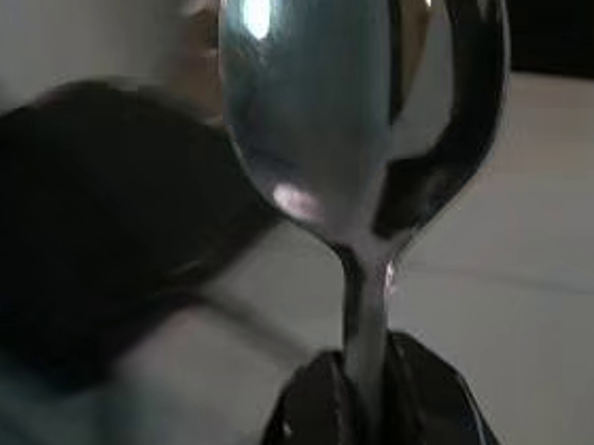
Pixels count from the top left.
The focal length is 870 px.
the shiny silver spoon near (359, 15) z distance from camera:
11.5 cm
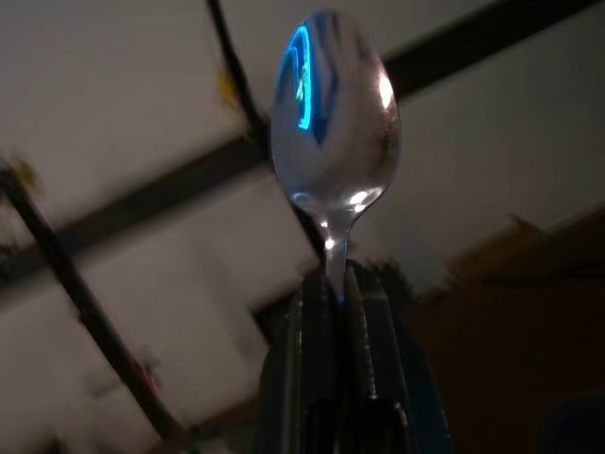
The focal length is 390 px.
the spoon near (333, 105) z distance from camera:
11.7 cm
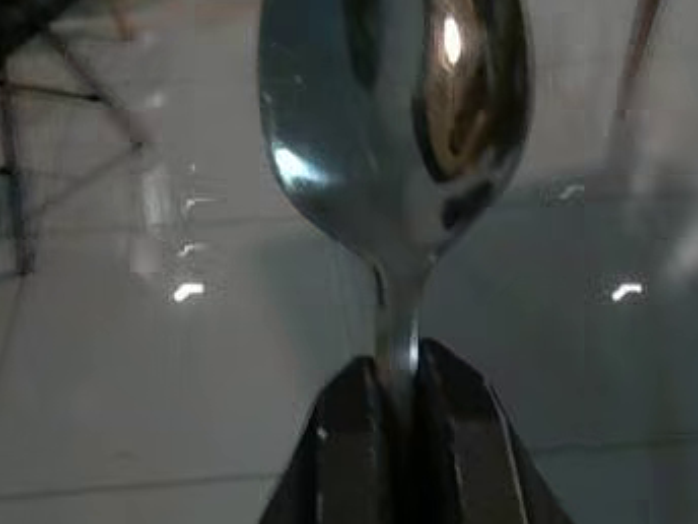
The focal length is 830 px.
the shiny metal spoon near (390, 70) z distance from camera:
10.8 cm
